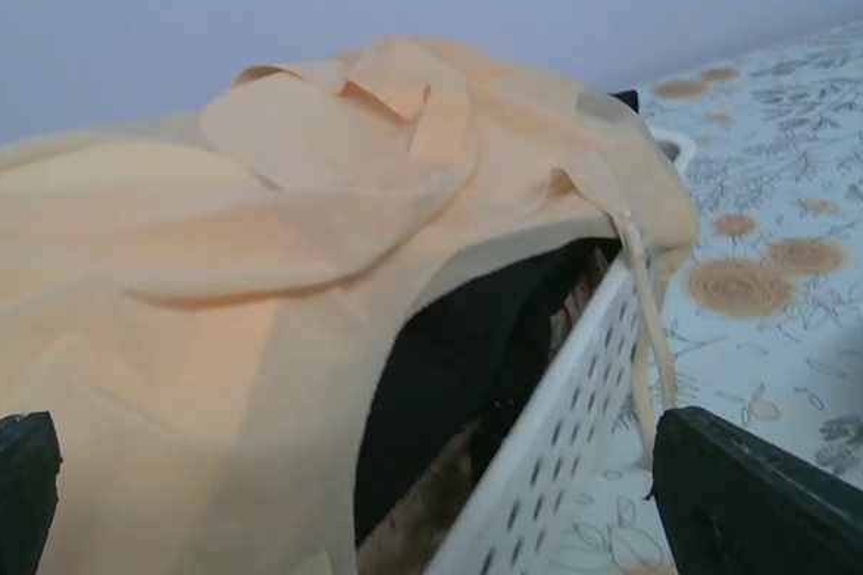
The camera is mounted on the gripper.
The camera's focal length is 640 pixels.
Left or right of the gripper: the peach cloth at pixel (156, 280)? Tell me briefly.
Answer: The lateral correction needed for the peach cloth at pixel (156, 280) is to the left.
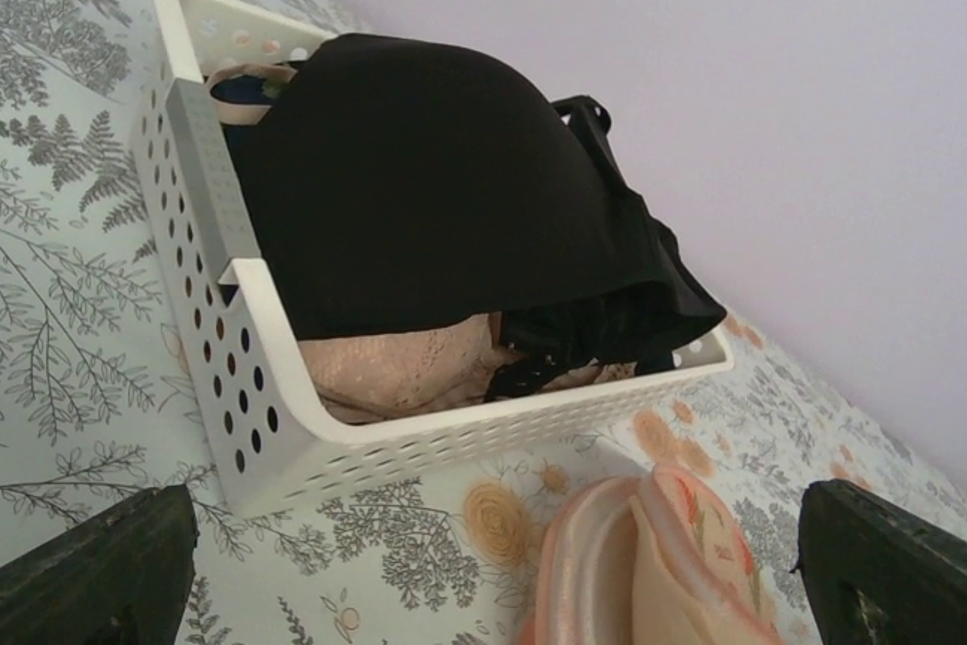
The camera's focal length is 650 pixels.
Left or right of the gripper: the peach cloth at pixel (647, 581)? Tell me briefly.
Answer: The lateral correction needed for the peach cloth at pixel (647, 581) is to the right.
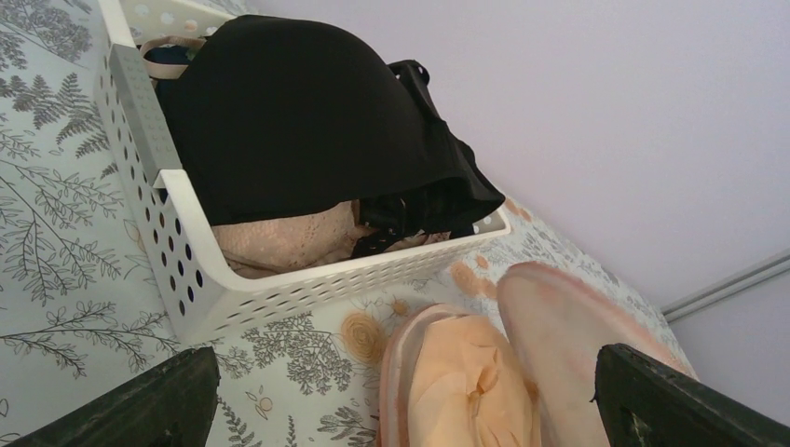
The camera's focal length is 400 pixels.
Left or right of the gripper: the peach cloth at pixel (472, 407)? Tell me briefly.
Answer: The lateral correction needed for the peach cloth at pixel (472, 407) is to the right.
